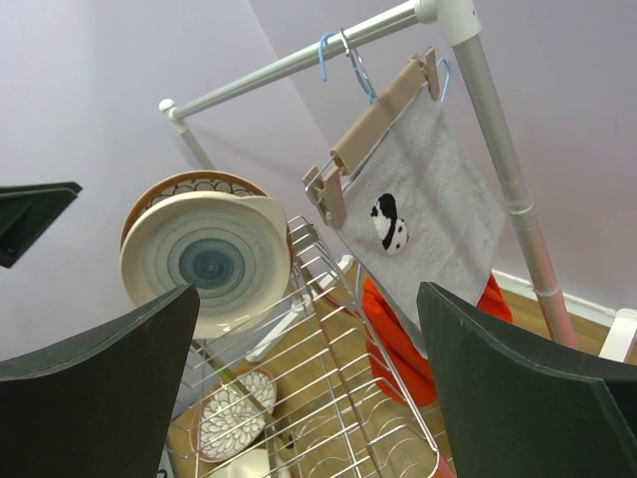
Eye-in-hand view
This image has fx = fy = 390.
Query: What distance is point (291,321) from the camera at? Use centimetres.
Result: 96.9 cm
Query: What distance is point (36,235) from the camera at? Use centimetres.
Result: 36.4 cm
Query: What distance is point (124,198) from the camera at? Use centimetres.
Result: 79.7 cm
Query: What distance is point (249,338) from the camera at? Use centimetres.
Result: 101.5 cm
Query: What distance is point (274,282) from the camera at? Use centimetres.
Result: 48.9 cm
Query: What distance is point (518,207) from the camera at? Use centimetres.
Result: 35.6 cm
